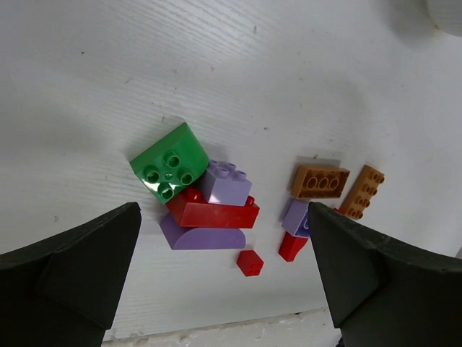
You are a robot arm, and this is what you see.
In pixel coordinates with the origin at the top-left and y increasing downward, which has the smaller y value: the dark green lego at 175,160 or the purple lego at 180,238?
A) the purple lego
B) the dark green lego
B
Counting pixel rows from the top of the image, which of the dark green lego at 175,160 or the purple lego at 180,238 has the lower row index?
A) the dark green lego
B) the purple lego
A
